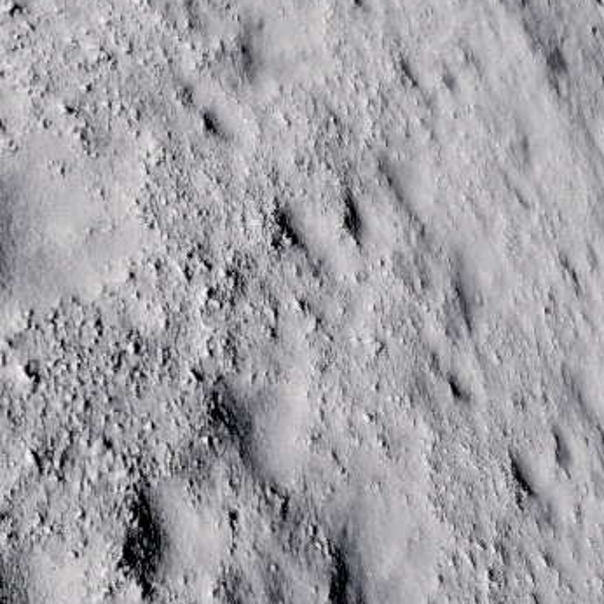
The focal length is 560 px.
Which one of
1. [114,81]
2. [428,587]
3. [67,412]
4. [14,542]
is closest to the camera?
[14,542]

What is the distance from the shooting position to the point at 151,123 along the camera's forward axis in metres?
5.24

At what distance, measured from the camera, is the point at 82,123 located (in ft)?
15.6

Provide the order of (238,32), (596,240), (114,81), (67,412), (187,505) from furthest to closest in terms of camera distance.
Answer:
(596,240)
(238,32)
(114,81)
(187,505)
(67,412)

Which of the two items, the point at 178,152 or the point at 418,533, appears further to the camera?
the point at 418,533

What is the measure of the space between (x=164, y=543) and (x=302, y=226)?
3406mm

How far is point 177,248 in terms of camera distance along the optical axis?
500cm

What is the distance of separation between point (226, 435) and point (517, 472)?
402cm

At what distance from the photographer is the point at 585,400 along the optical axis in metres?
8.70

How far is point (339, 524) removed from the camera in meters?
5.18

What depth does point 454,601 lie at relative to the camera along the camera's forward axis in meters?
5.76

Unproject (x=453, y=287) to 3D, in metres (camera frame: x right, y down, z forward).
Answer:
(1.93, -0.23, 7.52)

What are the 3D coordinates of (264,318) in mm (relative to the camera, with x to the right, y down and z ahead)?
(-383, 140, 5372)

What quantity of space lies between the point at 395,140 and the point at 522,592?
18.3 ft

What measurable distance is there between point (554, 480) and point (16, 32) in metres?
7.82

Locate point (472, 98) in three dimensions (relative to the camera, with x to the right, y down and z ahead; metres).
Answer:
(2.84, -3.48, 9.51)

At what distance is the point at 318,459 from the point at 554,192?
7.47m

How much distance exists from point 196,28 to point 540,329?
631cm

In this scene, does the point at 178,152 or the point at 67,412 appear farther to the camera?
the point at 178,152

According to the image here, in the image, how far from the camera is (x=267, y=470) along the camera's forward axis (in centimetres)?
489

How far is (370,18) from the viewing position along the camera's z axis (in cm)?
836

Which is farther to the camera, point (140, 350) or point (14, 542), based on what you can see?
point (140, 350)

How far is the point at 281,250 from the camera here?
19.0 feet
